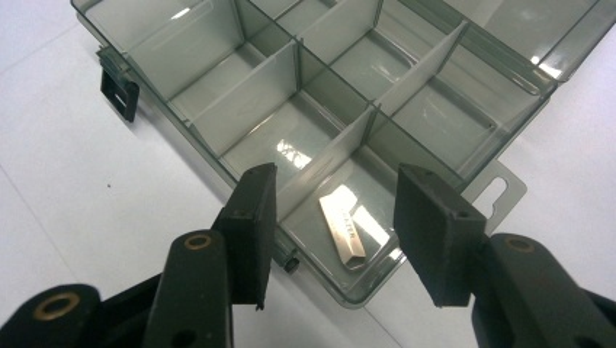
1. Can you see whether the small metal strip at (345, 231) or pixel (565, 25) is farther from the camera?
Probably pixel (565, 25).
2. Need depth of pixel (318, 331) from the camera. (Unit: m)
The depth is 0.144 m.
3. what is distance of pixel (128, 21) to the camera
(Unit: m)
Roughly 0.202 m from the viewpoint.
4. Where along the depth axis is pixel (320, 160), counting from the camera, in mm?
128 mm or so.
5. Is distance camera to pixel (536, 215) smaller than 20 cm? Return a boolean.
true
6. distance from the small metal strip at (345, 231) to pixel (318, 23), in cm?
It's about 10.1 cm.
